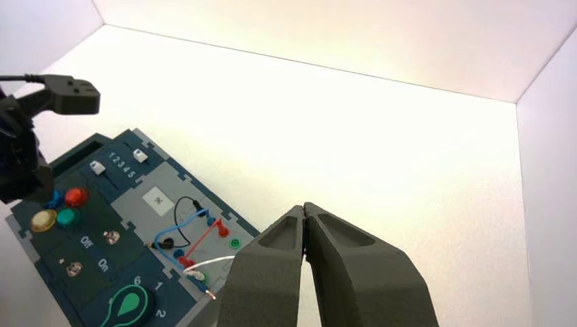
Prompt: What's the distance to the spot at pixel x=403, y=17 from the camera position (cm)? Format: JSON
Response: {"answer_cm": 55.1}

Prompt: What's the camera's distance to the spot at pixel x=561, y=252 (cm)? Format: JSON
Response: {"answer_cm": 36.7}

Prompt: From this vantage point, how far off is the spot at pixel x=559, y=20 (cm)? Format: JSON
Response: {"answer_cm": 47.2}

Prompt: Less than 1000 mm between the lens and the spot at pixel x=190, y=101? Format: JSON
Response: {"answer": true}

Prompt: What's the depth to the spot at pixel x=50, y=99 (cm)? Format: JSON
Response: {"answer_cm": 31.3}

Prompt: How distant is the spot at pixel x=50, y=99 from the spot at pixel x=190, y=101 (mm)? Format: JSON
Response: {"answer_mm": 354}

